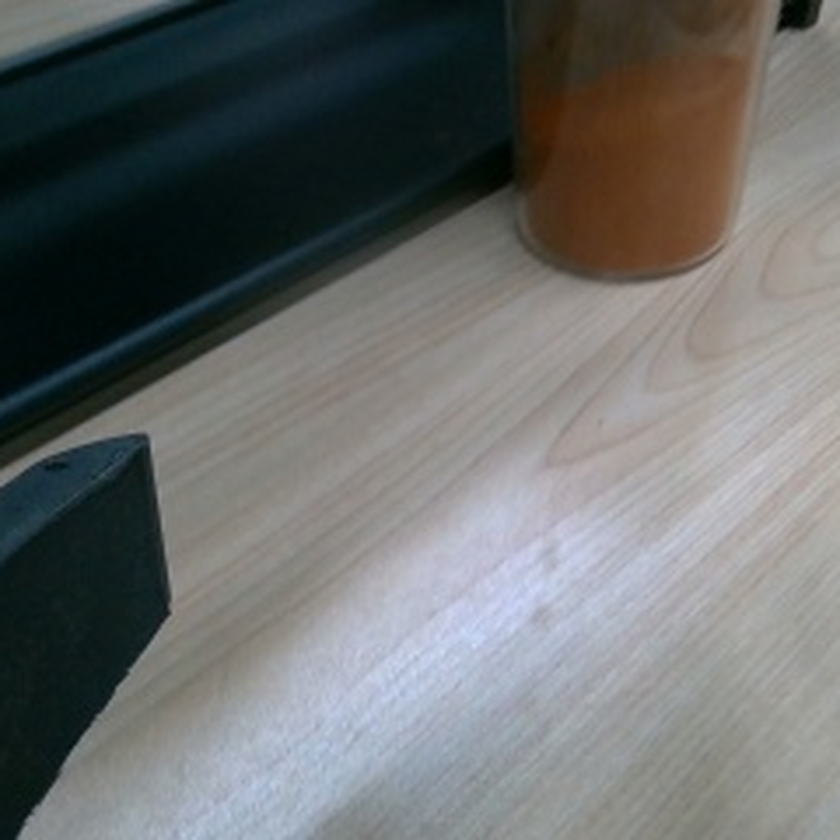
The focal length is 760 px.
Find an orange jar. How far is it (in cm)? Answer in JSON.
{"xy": [635, 68], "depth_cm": 22.1}
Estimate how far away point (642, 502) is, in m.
0.203
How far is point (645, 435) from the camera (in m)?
0.219
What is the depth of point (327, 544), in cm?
20.2
